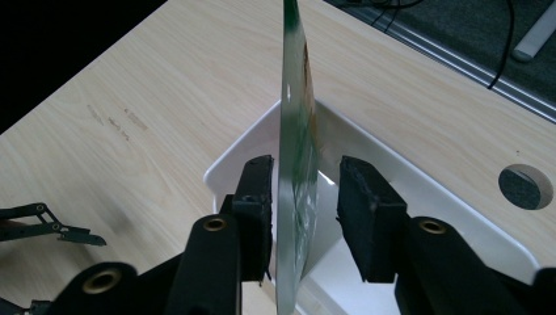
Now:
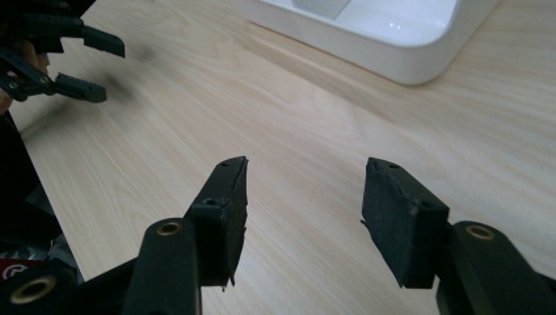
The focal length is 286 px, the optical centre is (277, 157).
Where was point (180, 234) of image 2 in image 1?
on the gripper
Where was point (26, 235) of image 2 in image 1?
out of view
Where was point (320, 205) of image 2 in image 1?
out of view
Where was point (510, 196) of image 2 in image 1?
out of view
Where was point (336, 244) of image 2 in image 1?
out of view
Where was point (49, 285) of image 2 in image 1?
on the gripper
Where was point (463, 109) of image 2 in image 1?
out of view
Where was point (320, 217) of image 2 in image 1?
out of view
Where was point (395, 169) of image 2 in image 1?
on the gripper
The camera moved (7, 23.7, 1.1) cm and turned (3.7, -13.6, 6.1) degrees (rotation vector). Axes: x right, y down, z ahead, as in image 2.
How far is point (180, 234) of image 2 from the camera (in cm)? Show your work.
Match in image 1: it moves with the camera, so can't triangulate
Estimated depth ≈ 6.5 cm
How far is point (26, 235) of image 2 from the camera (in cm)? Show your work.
Match in image 1: out of view, so can't triangulate
Estimated depth ≈ 44.5 cm
